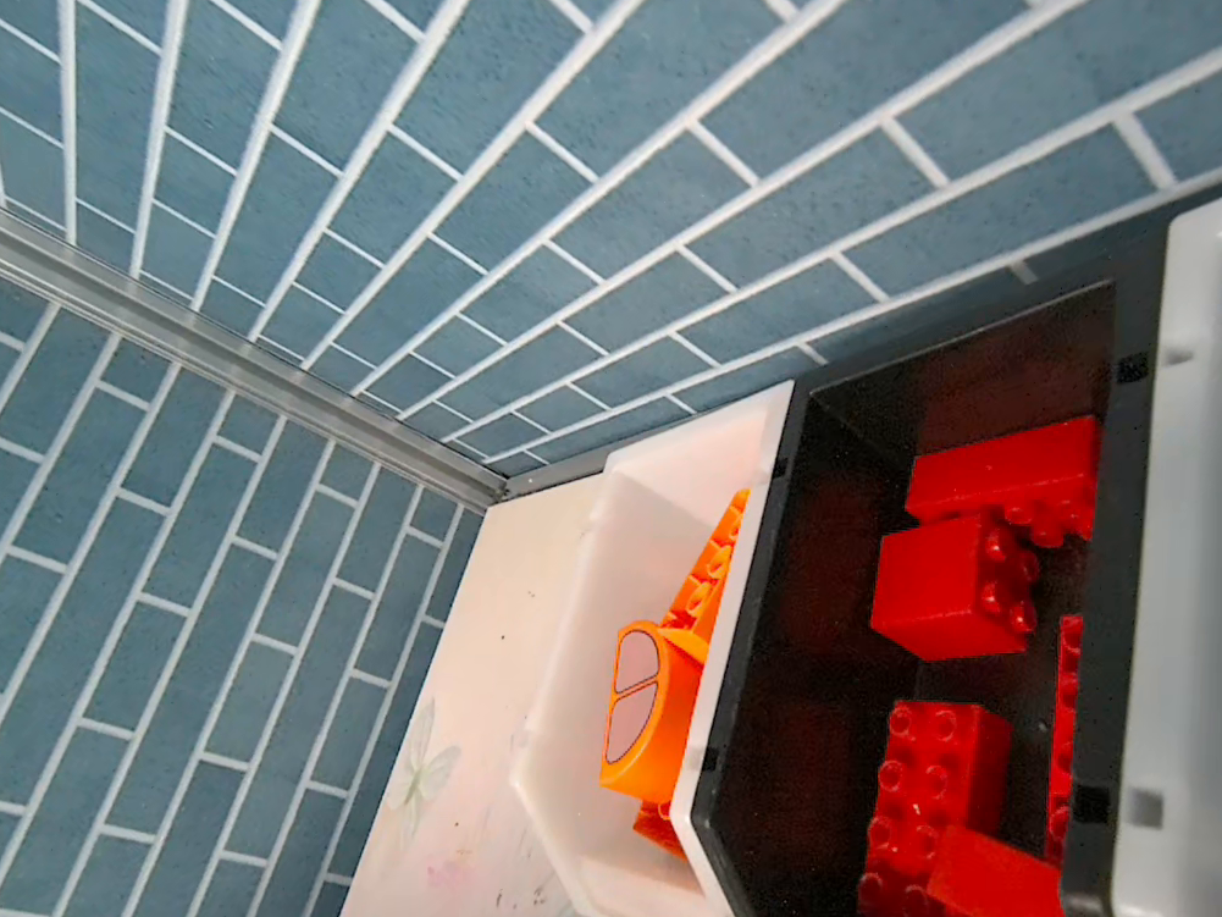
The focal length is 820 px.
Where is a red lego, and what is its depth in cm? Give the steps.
Location: (956, 572)
Opposite edges: (874, 595), (1034, 579)
Apparent span = sqrt((1034 - 874)^2 + (595 - 579)^2) = 161 px
Physical span: about 5.0 cm
Depth = focal length * physical span / apparent span = 820 * 5.0 / 161 = 25.5 cm
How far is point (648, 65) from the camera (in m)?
0.294
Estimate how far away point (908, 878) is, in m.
0.240
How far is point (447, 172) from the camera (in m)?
0.386
